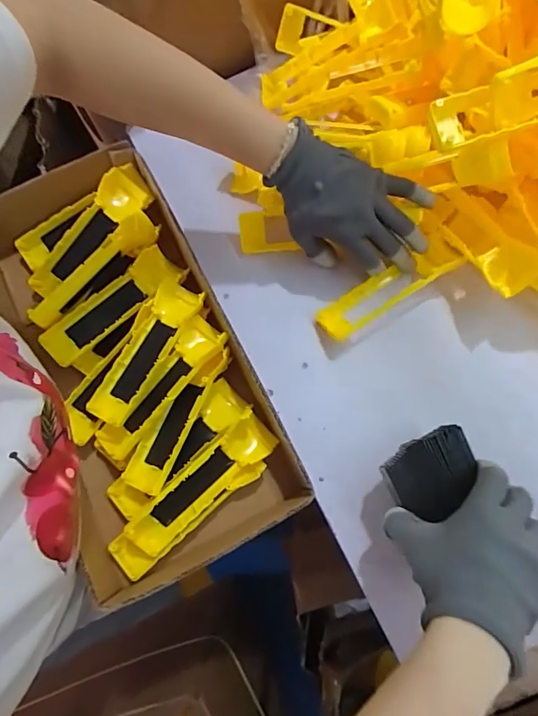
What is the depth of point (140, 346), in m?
0.446
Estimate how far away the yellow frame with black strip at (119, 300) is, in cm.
48.6
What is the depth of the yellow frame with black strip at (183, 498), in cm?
42.7
